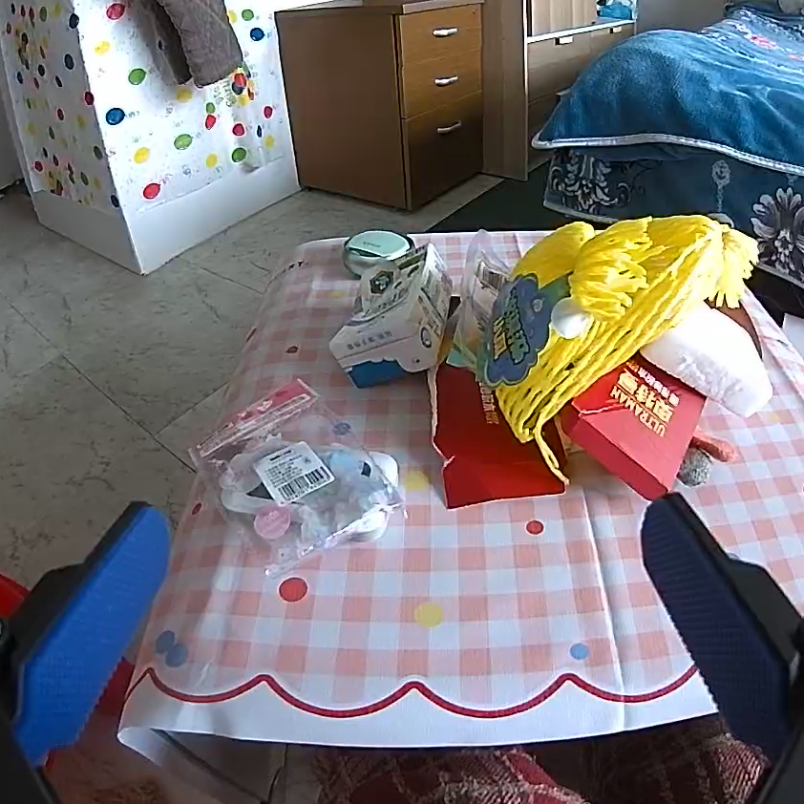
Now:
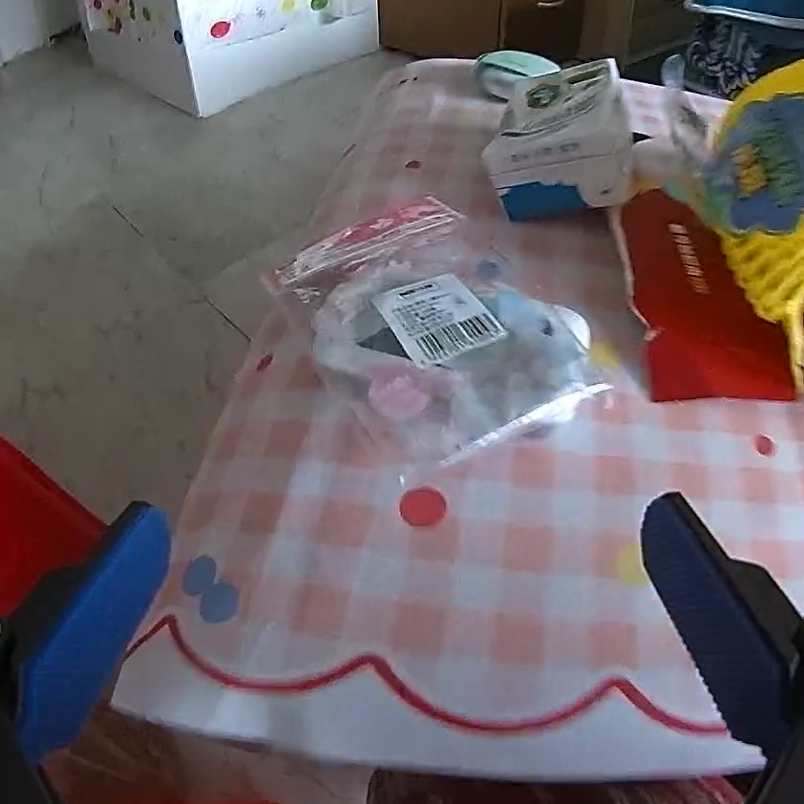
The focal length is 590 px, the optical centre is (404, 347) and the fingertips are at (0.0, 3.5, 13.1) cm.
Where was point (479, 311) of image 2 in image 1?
[318, 466]
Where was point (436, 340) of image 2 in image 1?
[291, 487]
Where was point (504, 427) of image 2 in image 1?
[333, 537]
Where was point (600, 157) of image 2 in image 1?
[408, 338]
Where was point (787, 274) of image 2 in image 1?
[524, 411]
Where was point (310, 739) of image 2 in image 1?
[234, 728]
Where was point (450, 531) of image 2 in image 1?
[309, 602]
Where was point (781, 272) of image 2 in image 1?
[520, 410]
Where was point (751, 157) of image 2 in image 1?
[500, 328]
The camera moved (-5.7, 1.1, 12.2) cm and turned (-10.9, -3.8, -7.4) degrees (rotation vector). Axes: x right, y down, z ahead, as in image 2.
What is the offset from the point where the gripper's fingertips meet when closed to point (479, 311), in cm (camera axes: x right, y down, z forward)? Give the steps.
Same point in image 1: (318, 466)
Lens distortion: small
With the camera's turn undone = (318, 466) rotated by (10.9, 3.8, 7.4) degrees = (352, 343)
Parallax in x = 352 - 479 = -127 px
Pixels from centre = 352 - 404 = -52 px
Depth = (focal length * move right - pixels from centre * move ahead) / parallax = (590 * (-5.7) - (-52) * 12.2) / (-127) = (-3363 - (-634.4)) / (-127) = -2728.6 / (-127) = 21.5 cm
Right of the camera = (x - centre x) * depth / focal length = (479 - 404) * 21.5 / 590 = 2.7 cm
Down from the camera = (y - centre y) * depth / focal length = (311 - 347) * 21.5 / 590 = -1.3 cm
Offset = (right, down, depth) - fingertips = (2.7, -1.3, 21.5) - (0.0, 3.5, 13.1) = (2.7, -4.8, 8.4) cm
Between the fingers? no
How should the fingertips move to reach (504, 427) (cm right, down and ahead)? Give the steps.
Same point in image 1: (333, 537)
Lens distortion: small
With the camera's turn undone = (333, 537) rotated by (10.9, 3.8, 7.4) degrees = (359, 411)
Parallax in x = 359 - 504 = -145 px
Pixels from centre = 359 - 404 = -45 px
Depth = (focal length * move right - pixels from centre * move ahead) / parallax = (590 * (-5.7) - (-45) * 12.2) / (-145) = (-3363 - (-549)) / (-145) = -2814 / (-145) = 19.4 cm
Right of the camera = (x - centre x) * depth / focal length = (504 - 404) * 19.4 / 590 = 3.3 cm
Down from the camera = (y - centre y) * depth / focal length = (427 - 347) * 19.4 / 590 = 2.6 cm
Offset = (right, down, depth) - fingertips = (3.3, 2.6, 19.4) - (0.0, 3.5, 13.1) = (3.3, -0.9, 6.3) cm
Between the fingers? no
